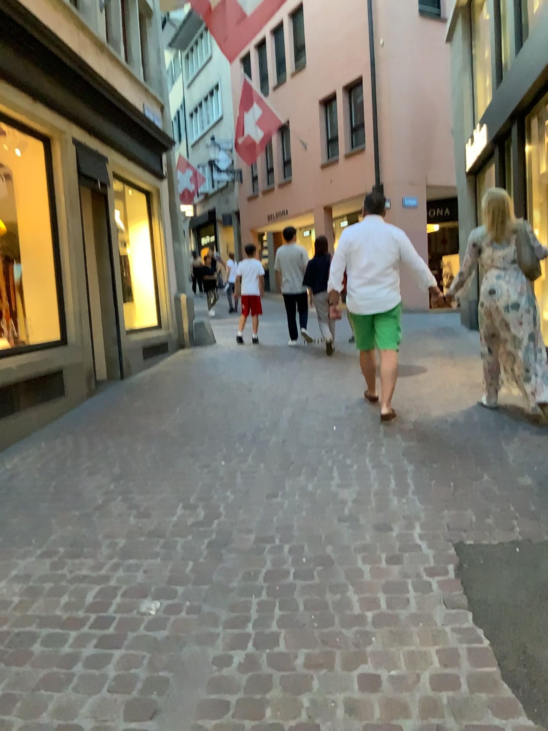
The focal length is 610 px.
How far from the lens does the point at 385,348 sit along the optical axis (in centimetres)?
488

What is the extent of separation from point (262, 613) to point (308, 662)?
0.34m

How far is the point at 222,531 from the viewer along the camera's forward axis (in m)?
3.05

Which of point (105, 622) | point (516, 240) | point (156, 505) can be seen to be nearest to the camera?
point (105, 622)

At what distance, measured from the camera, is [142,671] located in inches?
80.0

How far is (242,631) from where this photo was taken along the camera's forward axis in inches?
86.7

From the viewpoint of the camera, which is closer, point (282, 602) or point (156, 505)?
point (282, 602)

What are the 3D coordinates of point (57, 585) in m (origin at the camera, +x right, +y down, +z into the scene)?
(-0.93, 0.98, 2.62)

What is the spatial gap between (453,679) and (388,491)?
61.6 inches

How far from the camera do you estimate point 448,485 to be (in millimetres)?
3393

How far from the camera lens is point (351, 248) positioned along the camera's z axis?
185 inches

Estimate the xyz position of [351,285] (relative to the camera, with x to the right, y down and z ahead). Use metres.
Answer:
(0.61, -0.56, 4.74)

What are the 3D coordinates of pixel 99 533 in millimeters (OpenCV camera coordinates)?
(-883, 901, 3104)

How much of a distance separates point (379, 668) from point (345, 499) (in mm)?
1413

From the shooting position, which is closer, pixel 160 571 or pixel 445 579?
pixel 445 579

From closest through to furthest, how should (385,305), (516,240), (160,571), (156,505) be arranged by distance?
1. (160,571)
2. (156,505)
3. (516,240)
4. (385,305)

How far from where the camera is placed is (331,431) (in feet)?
15.3

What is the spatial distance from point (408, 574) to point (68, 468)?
2.55 metres

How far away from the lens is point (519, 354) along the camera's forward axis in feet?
14.5

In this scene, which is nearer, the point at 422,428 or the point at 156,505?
the point at 156,505

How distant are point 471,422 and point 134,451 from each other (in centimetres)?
249

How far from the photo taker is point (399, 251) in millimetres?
4688

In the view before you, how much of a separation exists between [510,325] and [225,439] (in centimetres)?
227
